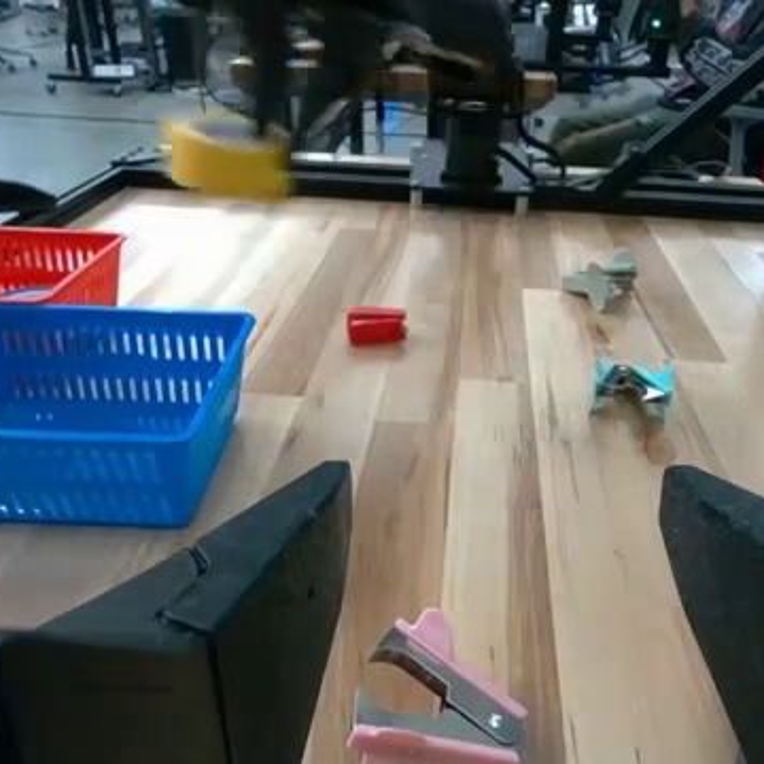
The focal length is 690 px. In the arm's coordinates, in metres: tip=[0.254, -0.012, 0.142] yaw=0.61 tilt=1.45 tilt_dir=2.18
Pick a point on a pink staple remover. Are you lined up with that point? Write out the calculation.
Pink staple remover: at (474, 733)
Spot straight below the gripper: below the image
Error right in the image: about 0.005 m
Error up in the image: about 0.058 m
Image right, in the arm's axes = (cos(yaw), sin(yaw)) = (cos(0.61), sin(0.61)) = (0.820, 0.573)
Image up, in the arm's axes = (-sin(yaw), cos(yaw)) = (-0.573, 0.820)
Move = error right * image right + error up * image up = 0.005 * (0.820, 0.573) + 0.058 * (-0.573, 0.820) = (-0.029, 0.050) m
New position = tip + move = (0.254, -0.012) + (-0.029, 0.050) = (0.225, 0.038) m
Distance to move = sqrt((-0.029)^2 + 0.050^2) = 0.058 m
Lined up (within 0.02 m)? 0.058 >= 0.02, so no
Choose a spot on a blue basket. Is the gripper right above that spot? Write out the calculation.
Blue basket: at (45, 414)
Spot straight below the gripper: below the image
Error right in the image: about -0.223 m
Error up in the image: about 0.234 m
Image right, in the arm's axes = (cos(yaw), sin(yaw)) = (cos(0.61), sin(0.61)) = (0.820, 0.573)
Image up, in the arm's axes = (-sin(yaw), cos(yaw)) = (-0.573, 0.820)
Move = error right * image right + error up * image up = -0.223 * (0.820, 0.573) + 0.234 * (-0.573, 0.820) = (-0.317, 0.064) m
New position = tip + move = (0.254, -0.012) + (-0.317, 0.064) = (-0.063, 0.052) m
Distance to move = sqrt((-0.317)^2 + 0.064^2) = 0.323 m
Lined up (within 0.02 m)? 0.323 >= 0.02, so no
